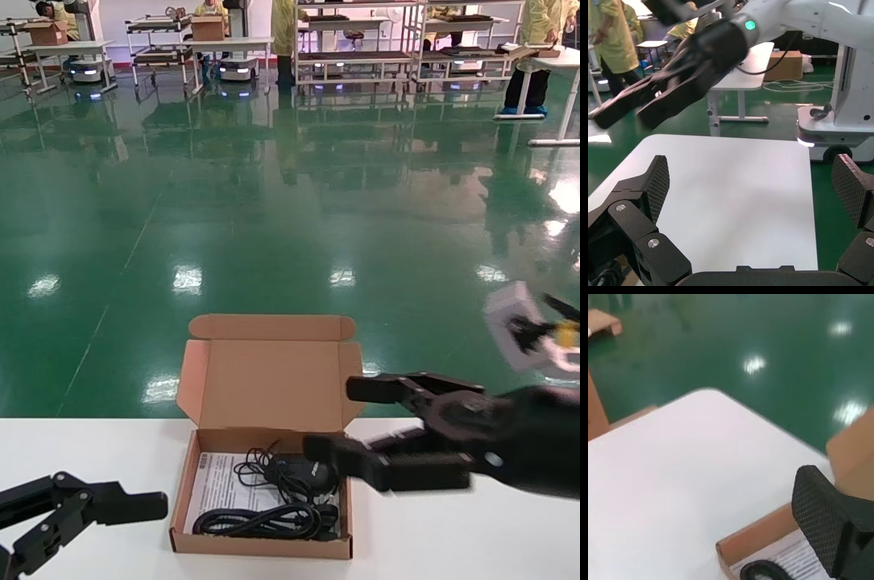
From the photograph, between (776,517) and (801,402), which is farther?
(801,402)

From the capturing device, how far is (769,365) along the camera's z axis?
2458 millimetres

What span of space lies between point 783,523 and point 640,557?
208mm

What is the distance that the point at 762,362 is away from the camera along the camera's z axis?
251.0cm

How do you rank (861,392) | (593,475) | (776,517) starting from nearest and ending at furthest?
(776,517) → (593,475) → (861,392)

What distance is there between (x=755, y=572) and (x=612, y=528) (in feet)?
0.802

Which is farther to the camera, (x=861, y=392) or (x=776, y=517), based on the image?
(x=861, y=392)

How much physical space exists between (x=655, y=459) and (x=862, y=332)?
2125 mm

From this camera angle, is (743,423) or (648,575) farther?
(743,423)

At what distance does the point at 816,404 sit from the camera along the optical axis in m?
2.096

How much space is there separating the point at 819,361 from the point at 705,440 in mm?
1779

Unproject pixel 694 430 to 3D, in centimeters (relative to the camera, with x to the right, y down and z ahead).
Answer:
(-7.3, -1.3, 76.7)

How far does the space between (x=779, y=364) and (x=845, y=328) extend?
19.10 inches

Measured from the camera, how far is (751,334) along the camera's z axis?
9.246ft

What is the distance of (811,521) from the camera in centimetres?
14.2

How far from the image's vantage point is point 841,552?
0.407 feet

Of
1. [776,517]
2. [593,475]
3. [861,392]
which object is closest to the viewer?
[776,517]

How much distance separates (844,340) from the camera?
250.8 centimetres

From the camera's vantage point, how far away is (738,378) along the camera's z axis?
2419mm

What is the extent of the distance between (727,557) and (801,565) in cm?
8.9

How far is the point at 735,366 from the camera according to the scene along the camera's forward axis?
252.8cm

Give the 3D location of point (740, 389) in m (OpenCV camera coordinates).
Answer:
(0.042, -0.269, 2.326)

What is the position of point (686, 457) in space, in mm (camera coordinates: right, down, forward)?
(-82, 37, 709)
